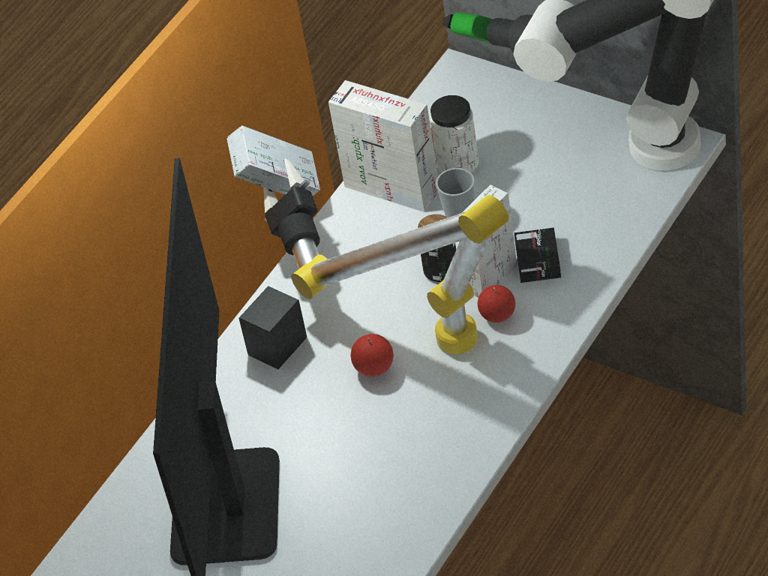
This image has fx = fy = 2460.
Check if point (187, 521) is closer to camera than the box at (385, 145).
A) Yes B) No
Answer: A
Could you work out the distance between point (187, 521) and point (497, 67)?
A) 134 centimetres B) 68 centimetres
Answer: A
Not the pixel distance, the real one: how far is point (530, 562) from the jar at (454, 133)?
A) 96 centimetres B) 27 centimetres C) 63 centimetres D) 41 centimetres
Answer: A
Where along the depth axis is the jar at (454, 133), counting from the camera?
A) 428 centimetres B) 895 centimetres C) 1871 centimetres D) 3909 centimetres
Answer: A
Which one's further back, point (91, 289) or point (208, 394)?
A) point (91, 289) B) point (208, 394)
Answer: A
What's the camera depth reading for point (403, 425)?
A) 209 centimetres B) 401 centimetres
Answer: B
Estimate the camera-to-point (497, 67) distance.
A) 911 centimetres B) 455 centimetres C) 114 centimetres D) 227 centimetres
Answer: B
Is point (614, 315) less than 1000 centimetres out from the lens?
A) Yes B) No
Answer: A
